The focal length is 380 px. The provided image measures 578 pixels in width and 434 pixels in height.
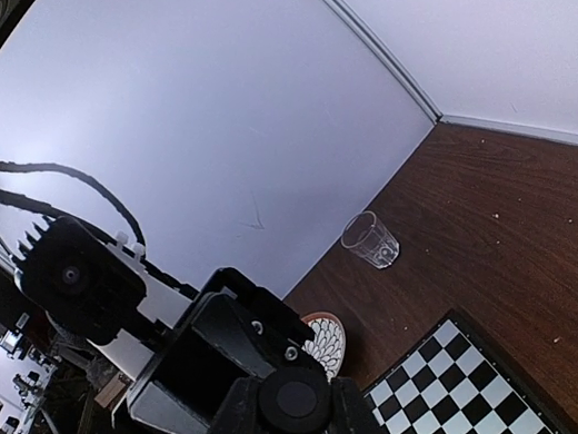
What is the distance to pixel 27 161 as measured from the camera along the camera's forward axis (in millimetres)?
729

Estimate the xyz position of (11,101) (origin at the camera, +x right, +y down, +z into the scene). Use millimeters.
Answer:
(-642, -255, 678)

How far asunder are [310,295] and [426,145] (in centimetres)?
44.7

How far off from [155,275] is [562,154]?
62.9 cm

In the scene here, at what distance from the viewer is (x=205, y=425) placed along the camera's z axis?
0.117m

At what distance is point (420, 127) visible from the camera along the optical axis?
0.940 metres

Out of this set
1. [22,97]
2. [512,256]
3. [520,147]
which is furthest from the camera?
[22,97]

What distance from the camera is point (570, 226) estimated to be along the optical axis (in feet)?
1.400

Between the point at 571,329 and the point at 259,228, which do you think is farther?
the point at 259,228

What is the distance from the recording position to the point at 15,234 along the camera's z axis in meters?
0.765

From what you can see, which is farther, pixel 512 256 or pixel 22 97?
pixel 22 97

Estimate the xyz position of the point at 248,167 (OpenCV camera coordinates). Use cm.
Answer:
(-9.4, -11.4, 86.5)

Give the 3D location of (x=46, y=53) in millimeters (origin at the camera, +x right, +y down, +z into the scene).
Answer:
(-549, -358, 670)

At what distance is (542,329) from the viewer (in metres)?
0.381

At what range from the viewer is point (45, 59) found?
2.210 feet

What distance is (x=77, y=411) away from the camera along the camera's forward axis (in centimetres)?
338.5

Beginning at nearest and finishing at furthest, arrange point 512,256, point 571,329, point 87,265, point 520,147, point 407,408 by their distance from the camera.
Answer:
point 87,265
point 571,329
point 407,408
point 512,256
point 520,147

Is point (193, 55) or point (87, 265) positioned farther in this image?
point (193, 55)

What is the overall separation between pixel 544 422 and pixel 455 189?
0.475 meters

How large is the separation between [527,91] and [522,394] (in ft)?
1.624

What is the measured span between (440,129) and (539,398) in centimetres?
67.5

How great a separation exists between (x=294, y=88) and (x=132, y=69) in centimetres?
37.1

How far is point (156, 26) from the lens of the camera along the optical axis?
72.0 cm
